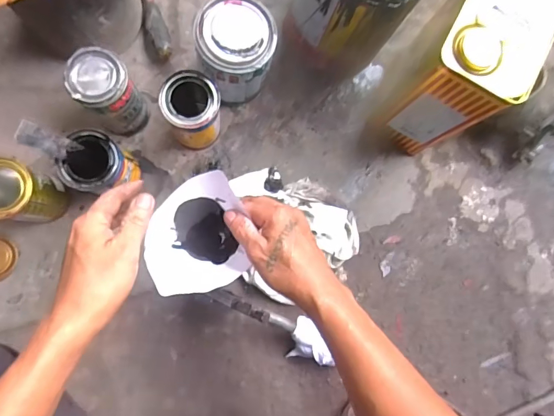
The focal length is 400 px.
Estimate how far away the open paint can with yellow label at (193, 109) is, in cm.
56.6
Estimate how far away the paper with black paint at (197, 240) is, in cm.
44.2
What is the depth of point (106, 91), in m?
0.518
